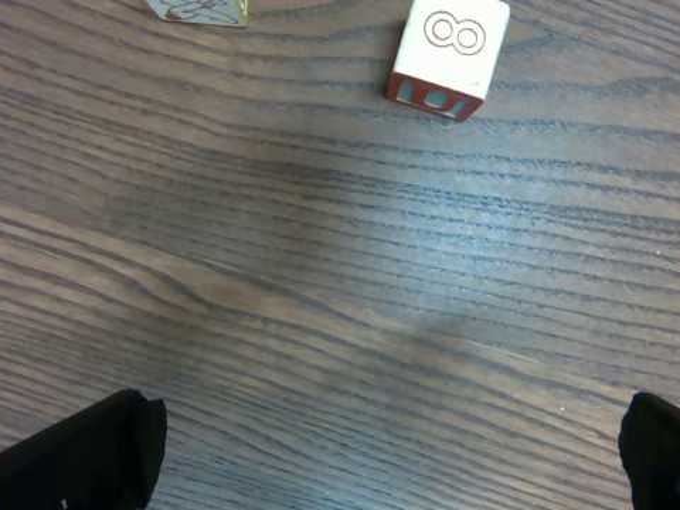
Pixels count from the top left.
### For alignment with the cube at <454, 33>, is a rightward move of the end effector required?
Yes

### For alignment with the cube at <454, 33>, how much vertical motion in the tool frame does the gripper need in cm? No need to be exact.
7 centimetres up

### How far does the hand need to go straight ahead to be even with the cube at <454, 33> in cm? No need to be exact.
9 centimetres

